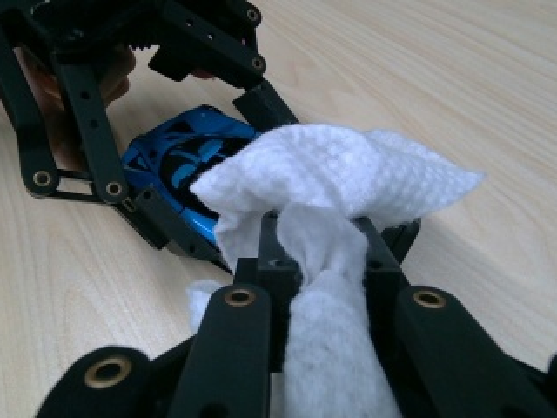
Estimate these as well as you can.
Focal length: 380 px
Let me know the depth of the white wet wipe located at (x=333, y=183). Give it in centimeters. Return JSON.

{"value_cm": 9.5}

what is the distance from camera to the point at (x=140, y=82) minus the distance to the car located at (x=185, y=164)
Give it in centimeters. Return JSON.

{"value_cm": 9.6}

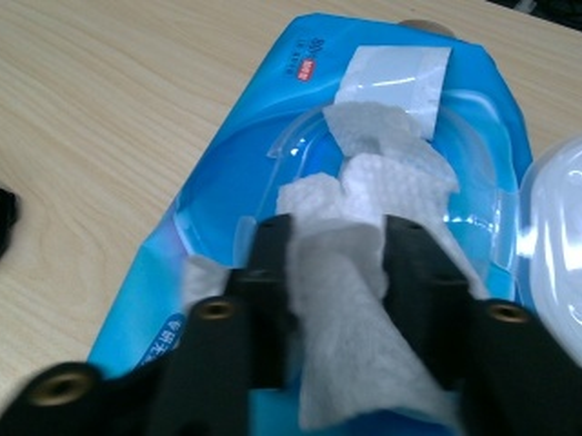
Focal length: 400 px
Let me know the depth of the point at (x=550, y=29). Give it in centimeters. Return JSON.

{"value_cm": 30.6}

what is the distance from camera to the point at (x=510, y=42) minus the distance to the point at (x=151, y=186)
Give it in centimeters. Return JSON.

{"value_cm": 8.4}

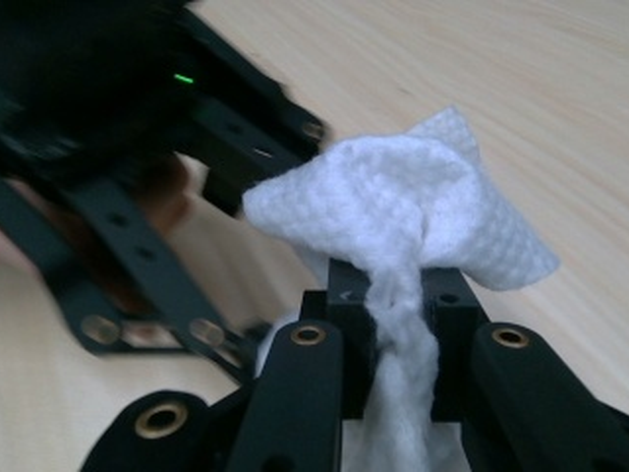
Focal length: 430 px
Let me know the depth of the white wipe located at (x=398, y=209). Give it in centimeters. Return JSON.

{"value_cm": 8.7}

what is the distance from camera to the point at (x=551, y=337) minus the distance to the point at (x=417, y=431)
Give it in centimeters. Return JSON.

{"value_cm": 9.8}

